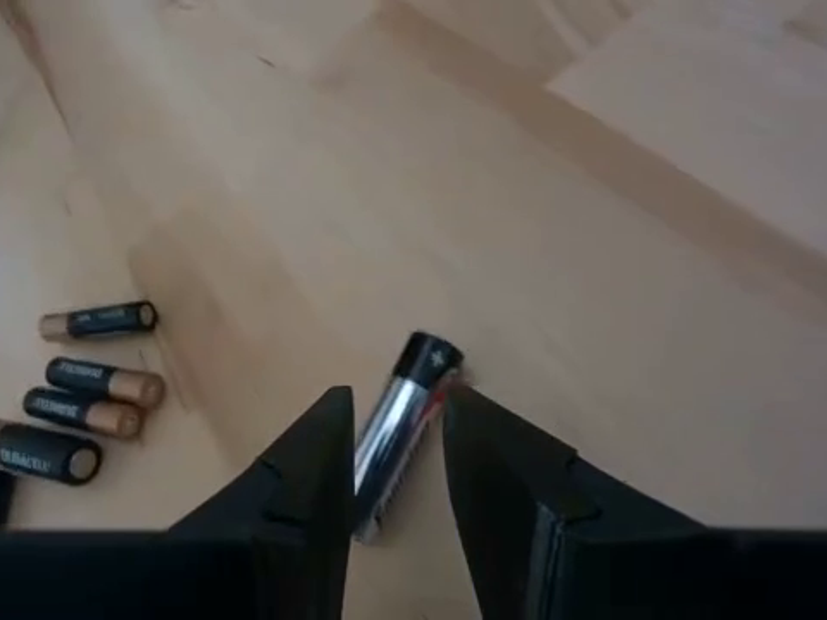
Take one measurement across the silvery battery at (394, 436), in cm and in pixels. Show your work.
Physical span ≈ 1.2 cm
Endpoints: (366, 421), (415, 447)
Span in the image = sqrt((415 - 366)^2 + (447 - 421)^2) = 55 px
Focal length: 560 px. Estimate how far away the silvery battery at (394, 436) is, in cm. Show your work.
Depth = focal length * physical span / span in the image = 560 * 1.2 / 55 = 12.2 cm
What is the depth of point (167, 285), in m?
0.189
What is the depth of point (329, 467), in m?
0.072
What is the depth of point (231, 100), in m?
0.220
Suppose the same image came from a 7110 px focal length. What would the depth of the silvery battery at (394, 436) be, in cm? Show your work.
Depth = focal length * physical span / span in the image = 7110 * 1.2 / 55 = 155.1 cm
